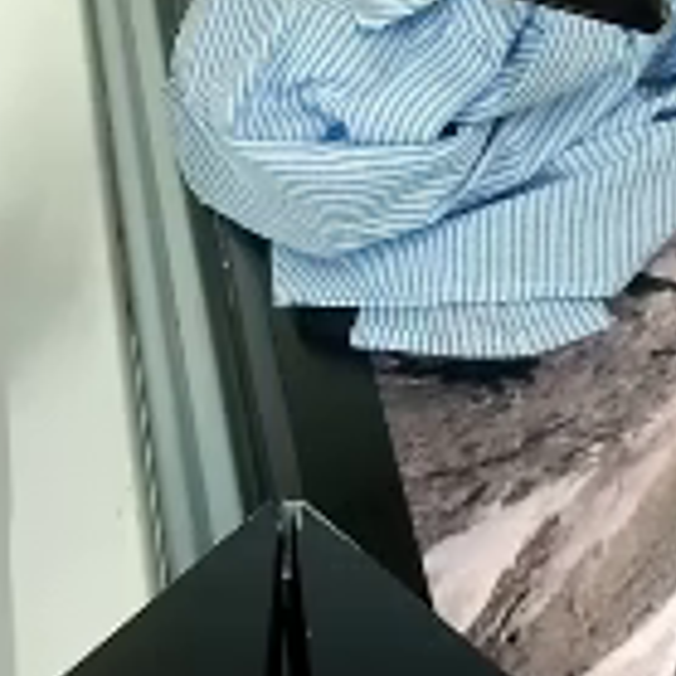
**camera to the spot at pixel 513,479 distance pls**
Maybe 16.8 in.

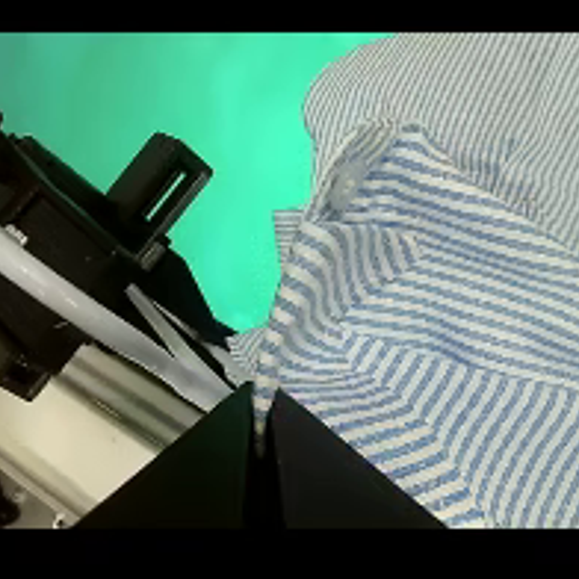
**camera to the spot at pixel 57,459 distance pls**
Maybe 21.6 in.

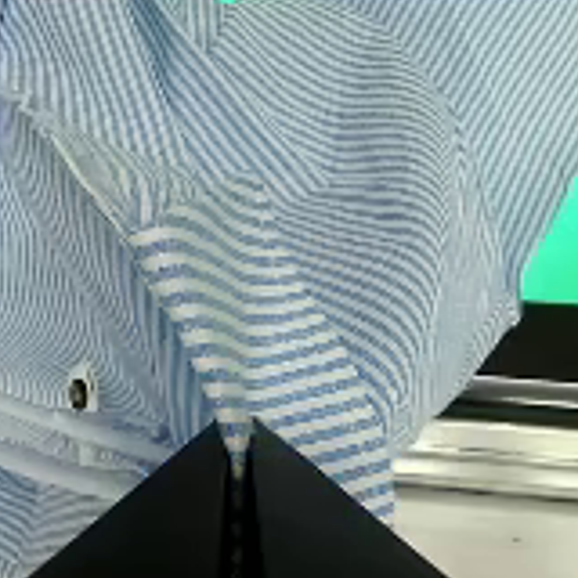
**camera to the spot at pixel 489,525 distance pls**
Maybe 17.7 in.

